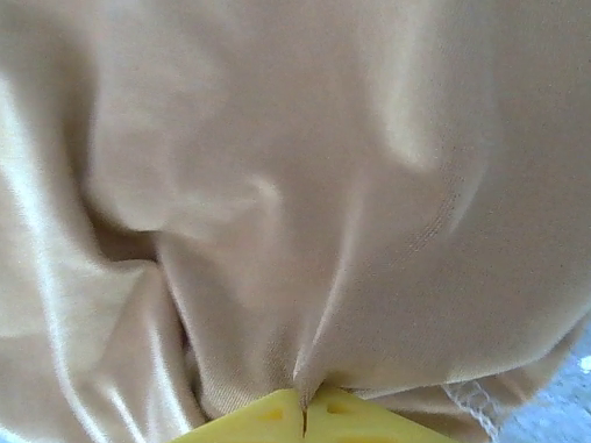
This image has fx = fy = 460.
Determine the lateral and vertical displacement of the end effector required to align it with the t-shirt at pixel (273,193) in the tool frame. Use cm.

left: 0.7cm and up: 3.6cm

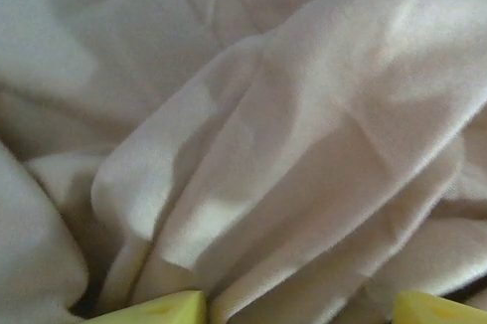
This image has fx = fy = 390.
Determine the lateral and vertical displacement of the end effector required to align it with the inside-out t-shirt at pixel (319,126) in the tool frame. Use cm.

right: 0.4cm and up: 4.6cm

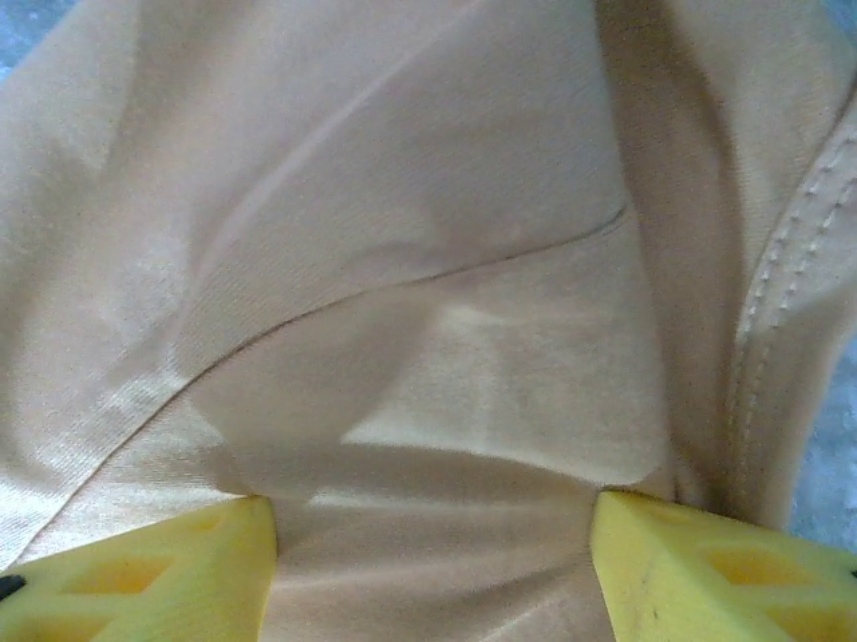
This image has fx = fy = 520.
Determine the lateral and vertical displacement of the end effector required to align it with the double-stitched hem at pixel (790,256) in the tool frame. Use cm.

right: 5.2cm and up: 4.8cm

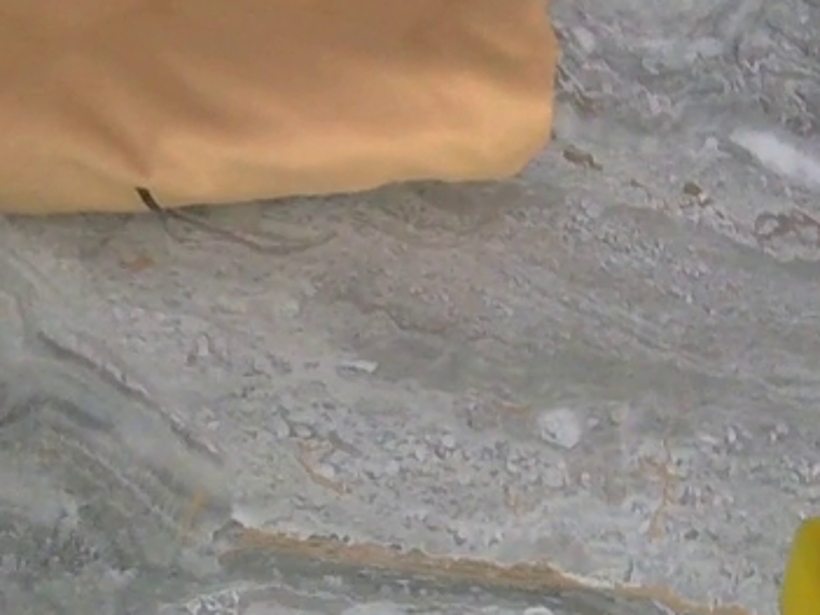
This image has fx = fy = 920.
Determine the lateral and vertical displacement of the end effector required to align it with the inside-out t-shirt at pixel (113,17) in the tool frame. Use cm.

left: 6.0cm and up: 1.3cm

